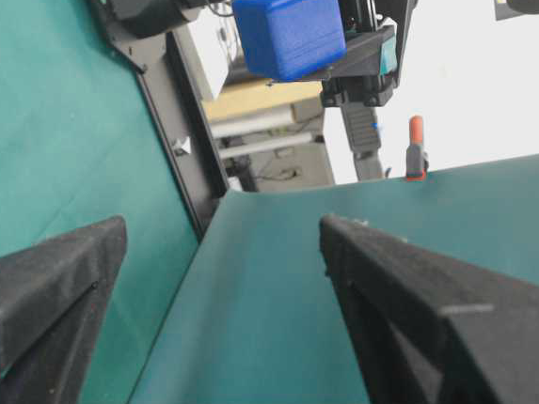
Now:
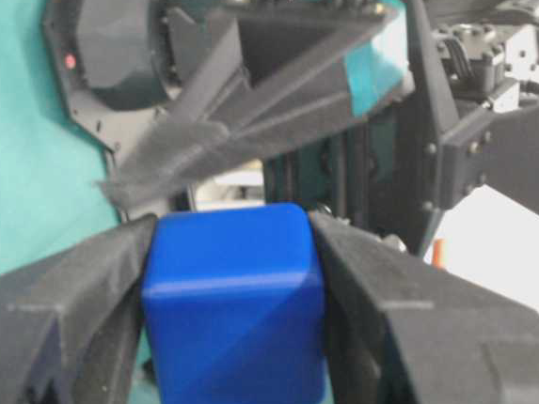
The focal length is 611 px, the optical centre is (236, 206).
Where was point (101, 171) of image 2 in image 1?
[136, 90]
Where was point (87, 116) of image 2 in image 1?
[121, 43]
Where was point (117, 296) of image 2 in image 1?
on the gripper
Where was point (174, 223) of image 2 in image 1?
moved
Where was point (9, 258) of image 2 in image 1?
[89, 156]
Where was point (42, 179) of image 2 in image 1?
[98, 95]
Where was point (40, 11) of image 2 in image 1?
out of view
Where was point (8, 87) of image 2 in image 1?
[64, 22]
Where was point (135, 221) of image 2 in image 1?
on the gripper
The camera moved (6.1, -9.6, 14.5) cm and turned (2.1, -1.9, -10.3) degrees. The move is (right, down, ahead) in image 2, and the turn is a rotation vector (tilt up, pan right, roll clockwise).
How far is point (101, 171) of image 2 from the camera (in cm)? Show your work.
Same point in image 1: (136, 90)
Lens distortion: small
Corrected for the turn = (136, 90) rotated by (-2.1, 1.9, 10.3) degrees = (177, 99)
Disparity in x = 177 − 101 = 76 px
Pixels from centre = 177 − 236 = -59 px
Depth = (focal length × move right − pixels from centre × move ahead) ÷ disparity = (611 × 6.1 − (-59) × 14.5) ÷ 76 = (3727.1 − (-855.5)) ÷ 76 = 4582.6 ÷ 76 = 60.3 cm
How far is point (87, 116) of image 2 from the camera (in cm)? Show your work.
Same point in image 1: (121, 43)
Lens distortion: small
Corrected for the turn = (121, 43) rotated by (-2.1, 1.9, 10.3) degrees = (171, 52)
Disparity in x = 171 − 87 = 84 px
Pixels from centre = 171 − 236 = -65 px
Depth = (focal length × move right − pixels from centre × move ahead) ÷ disparity = (611 × 6.1 − (-65) × 14.5) ÷ 84 = (3727.1 − (-942.5)) ÷ 84 = 4669.6 ÷ 84 = 55.6 cm
